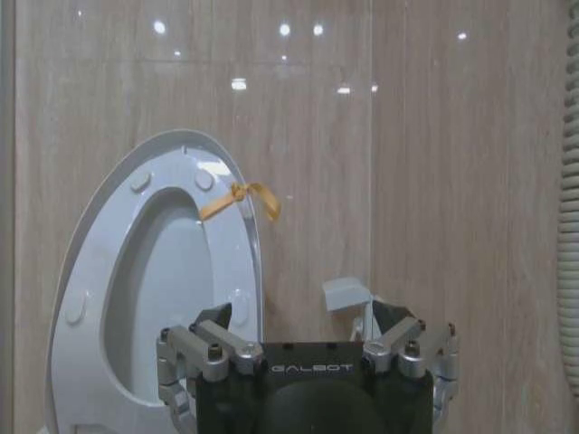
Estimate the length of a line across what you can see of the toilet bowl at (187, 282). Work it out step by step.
Physical size ≈ 38.1 cm
Opposite edges: (60, 282), (261, 282)
Size in pixels = 261 - 60 = 201 px
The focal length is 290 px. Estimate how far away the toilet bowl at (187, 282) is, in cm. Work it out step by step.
Distance from the camera = focal length * physical size / size in pixels = 290 * 38.1 / 201 = 55.0 cm
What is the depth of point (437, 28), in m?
0.473
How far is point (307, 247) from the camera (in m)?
0.833
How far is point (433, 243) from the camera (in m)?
0.466
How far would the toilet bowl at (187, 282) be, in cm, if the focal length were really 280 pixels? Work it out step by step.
Distance from the camera = focal length * physical size / size in pixels = 280 * 38.1 / 201 = 53.1 cm
